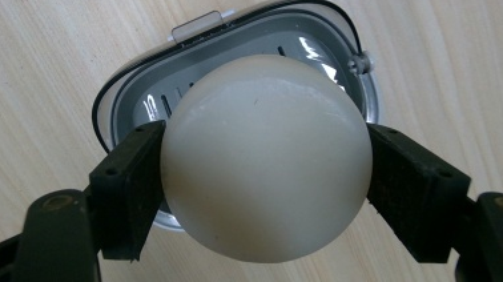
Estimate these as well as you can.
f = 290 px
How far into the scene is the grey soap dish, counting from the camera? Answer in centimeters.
15
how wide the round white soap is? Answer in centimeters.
6
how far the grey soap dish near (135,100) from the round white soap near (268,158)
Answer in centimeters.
10
